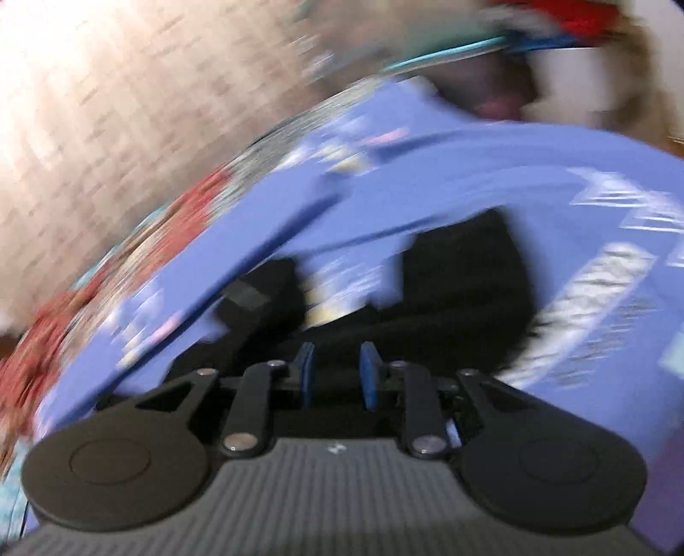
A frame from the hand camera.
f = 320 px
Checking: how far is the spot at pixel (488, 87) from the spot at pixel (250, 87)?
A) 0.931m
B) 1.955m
A)
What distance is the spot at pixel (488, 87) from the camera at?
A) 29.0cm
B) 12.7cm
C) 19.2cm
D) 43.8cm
D)
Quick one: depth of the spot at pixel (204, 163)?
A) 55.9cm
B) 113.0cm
B)
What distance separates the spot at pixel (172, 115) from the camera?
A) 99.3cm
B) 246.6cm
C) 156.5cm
A)
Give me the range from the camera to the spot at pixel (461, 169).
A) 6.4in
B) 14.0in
B)
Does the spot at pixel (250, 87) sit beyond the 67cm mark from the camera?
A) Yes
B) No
A)
